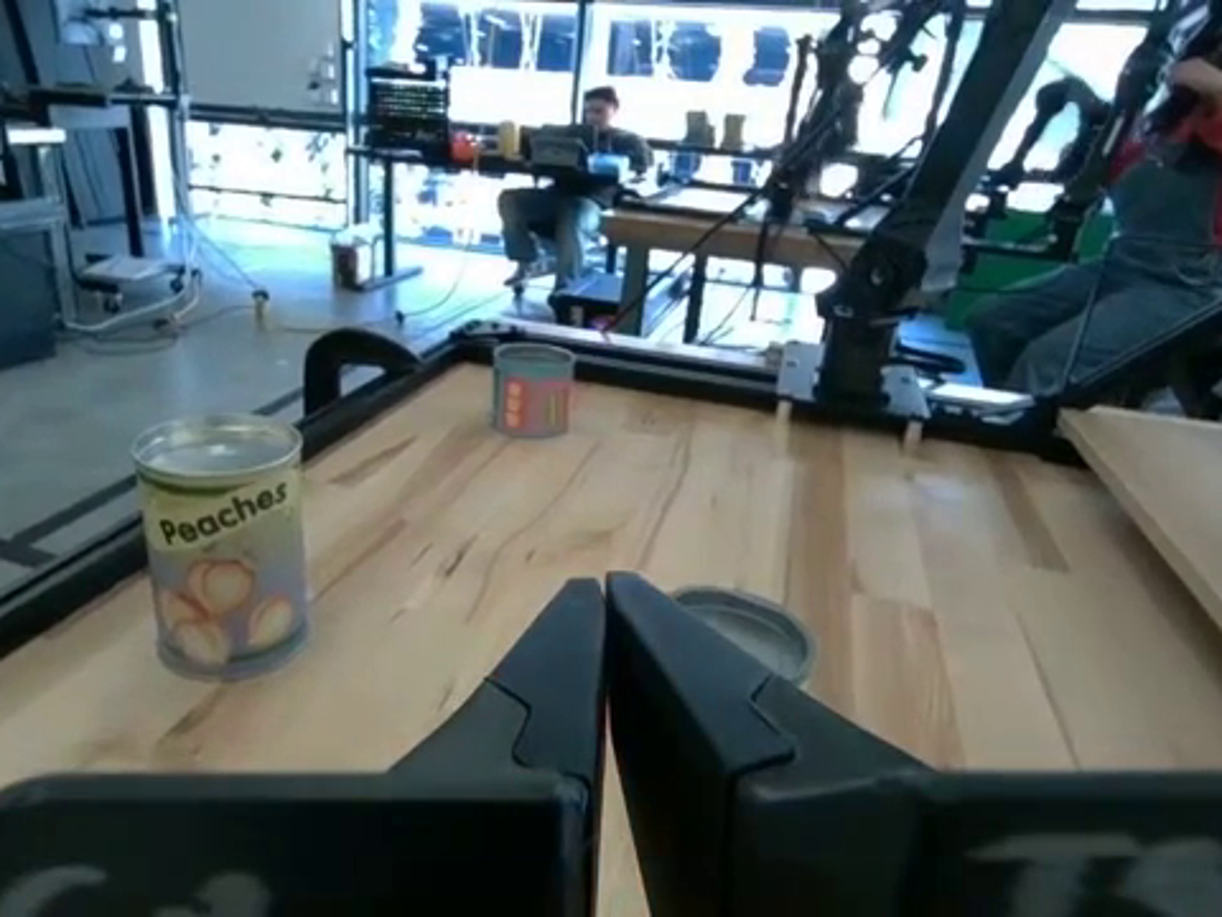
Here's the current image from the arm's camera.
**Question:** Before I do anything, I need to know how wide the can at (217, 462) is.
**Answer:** 2.5 inches

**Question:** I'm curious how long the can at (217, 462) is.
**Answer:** 4.6 inches

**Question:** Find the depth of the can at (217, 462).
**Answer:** 13.2 inches

